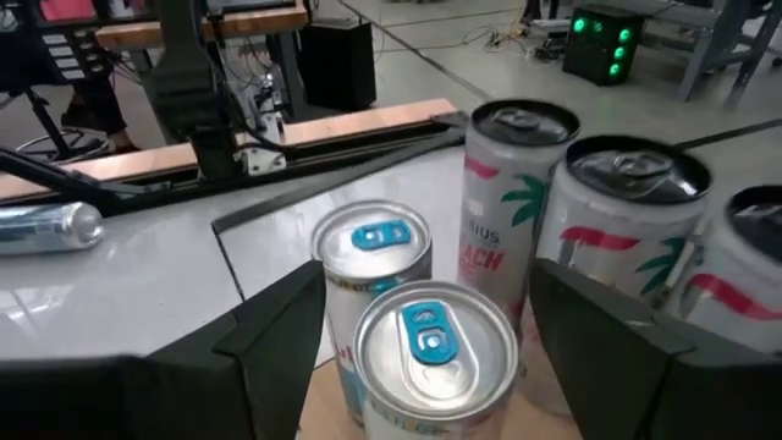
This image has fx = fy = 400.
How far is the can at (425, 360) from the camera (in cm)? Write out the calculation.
Physical span ≈ 4.9 cm
Edges: (357, 360), (517, 360)
Span in pixels = 517 − 357 = 160 px
Distance from the camera = focal length × physical span ÷ span in pixels = 400 × 4.9 ÷ 160 = 12.3 cm
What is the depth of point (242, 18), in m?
1.422
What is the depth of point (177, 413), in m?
0.044
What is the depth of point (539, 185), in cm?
18.8
